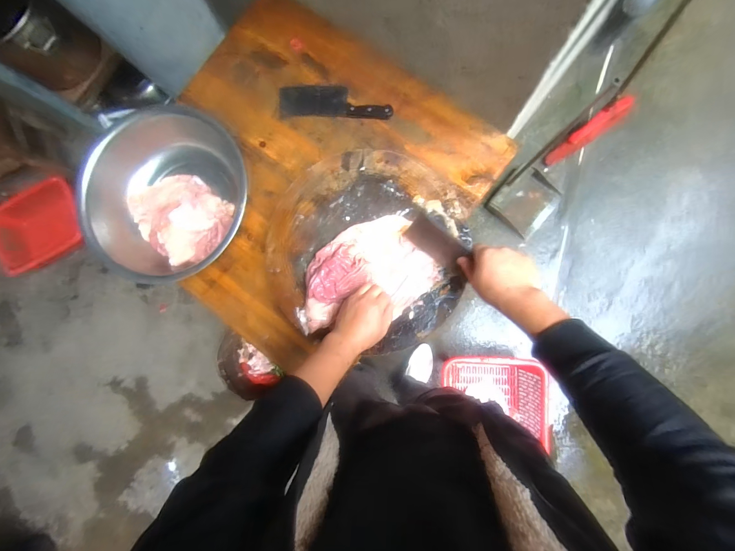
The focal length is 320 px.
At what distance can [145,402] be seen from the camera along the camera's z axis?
4.525 ft

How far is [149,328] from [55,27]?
1091 millimetres

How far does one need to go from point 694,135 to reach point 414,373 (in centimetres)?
140.7

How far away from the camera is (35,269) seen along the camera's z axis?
140.3cm

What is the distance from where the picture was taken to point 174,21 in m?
0.694

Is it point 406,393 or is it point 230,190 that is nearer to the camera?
point 230,190

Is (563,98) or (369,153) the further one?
(563,98)

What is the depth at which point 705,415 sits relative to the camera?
1.198 meters

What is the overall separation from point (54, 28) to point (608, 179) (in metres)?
1.917

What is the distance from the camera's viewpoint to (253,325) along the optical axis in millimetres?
734

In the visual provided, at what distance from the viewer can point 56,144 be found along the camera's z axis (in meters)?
1.428

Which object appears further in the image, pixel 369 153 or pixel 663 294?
pixel 663 294

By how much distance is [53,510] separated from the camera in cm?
133.9

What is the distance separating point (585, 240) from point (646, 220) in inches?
9.00

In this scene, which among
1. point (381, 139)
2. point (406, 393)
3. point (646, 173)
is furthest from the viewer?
point (646, 173)

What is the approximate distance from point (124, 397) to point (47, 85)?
1.161 m

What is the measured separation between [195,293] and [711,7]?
6.704 ft

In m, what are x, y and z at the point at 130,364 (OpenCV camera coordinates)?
(-1.065, 0.403, 1.424)

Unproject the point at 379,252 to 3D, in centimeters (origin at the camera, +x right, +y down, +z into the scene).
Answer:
(2.5, -4.7, 63.1)

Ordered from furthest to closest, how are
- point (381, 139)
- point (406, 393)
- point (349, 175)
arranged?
point (406, 393)
point (381, 139)
point (349, 175)

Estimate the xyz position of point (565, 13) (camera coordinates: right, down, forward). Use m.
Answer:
(0.268, -0.355, 0.429)

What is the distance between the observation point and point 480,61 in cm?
59.7

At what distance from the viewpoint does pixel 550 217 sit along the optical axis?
1273 millimetres
